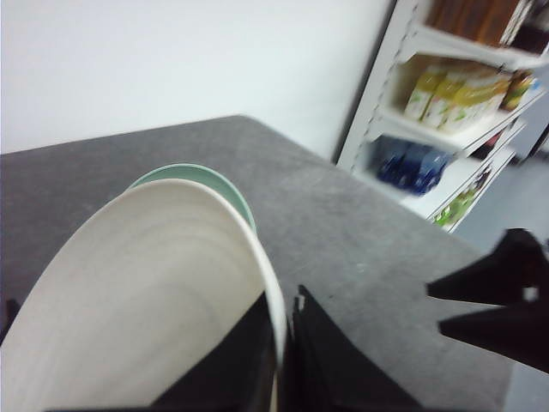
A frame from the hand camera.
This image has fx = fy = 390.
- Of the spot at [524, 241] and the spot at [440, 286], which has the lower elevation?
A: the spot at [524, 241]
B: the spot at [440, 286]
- B: the spot at [440, 286]
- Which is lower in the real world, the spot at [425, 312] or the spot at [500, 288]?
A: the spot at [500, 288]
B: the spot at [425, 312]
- B: the spot at [425, 312]
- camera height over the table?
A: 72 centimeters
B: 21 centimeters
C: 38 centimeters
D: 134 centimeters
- C: 38 centimeters
